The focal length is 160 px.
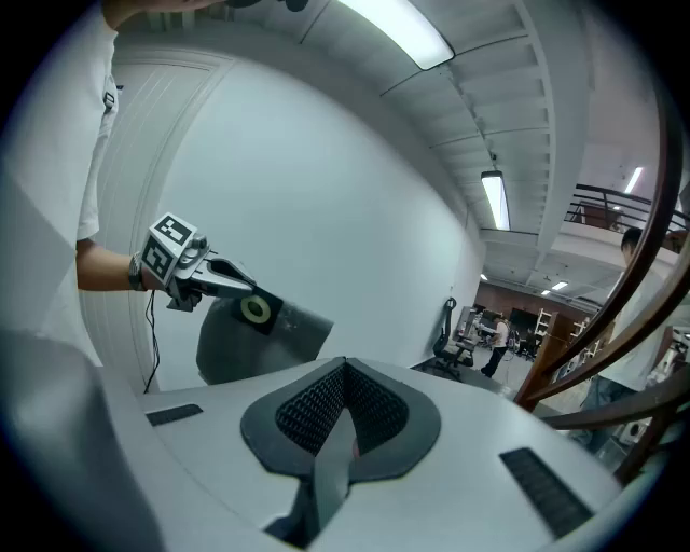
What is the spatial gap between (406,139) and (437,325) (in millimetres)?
2244

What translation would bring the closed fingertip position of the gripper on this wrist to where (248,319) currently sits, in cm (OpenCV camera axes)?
(-16.7, 2.4, 15.1)

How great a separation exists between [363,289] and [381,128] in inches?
46.82

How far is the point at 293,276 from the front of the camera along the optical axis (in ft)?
2.815

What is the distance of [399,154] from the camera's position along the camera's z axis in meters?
1.064

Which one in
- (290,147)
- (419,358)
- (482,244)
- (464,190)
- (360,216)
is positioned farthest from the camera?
(482,244)

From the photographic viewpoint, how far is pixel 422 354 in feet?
6.761

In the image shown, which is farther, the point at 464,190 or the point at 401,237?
the point at 464,190

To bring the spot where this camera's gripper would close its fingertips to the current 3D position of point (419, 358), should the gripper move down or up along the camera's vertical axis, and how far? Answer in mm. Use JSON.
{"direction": "down", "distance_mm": 1116}

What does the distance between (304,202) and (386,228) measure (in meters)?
0.625

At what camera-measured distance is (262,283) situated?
2.530 ft

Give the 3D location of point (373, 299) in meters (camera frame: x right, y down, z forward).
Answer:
(0.204, 0.176, 1.238)

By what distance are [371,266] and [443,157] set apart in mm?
1447

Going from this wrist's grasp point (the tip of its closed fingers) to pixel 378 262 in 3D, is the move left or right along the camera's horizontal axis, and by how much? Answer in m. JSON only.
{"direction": "right", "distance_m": 0.242}

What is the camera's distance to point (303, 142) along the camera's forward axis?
700 mm

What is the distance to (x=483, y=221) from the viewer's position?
2227 mm

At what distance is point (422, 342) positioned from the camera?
6.392 ft

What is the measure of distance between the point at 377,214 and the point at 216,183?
95.2 centimetres

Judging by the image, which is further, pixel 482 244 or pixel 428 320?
pixel 482 244

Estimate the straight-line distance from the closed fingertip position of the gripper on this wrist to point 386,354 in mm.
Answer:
1664

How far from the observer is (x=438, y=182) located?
141.9cm

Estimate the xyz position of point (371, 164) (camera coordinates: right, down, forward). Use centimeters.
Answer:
(16.2, -74.6, 95.4)

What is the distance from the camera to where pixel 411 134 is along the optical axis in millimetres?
1087

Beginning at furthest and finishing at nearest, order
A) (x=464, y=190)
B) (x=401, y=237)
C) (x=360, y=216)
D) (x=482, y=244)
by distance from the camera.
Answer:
(x=482, y=244) > (x=464, y=190) > (x=401, y=237) > (x=360, y=216)

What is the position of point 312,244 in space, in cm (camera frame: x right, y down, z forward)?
(-19.2, -17.7, 87.4)

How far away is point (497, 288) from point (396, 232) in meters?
6.169

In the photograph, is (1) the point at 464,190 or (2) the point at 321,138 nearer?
(2) the point at 321,138
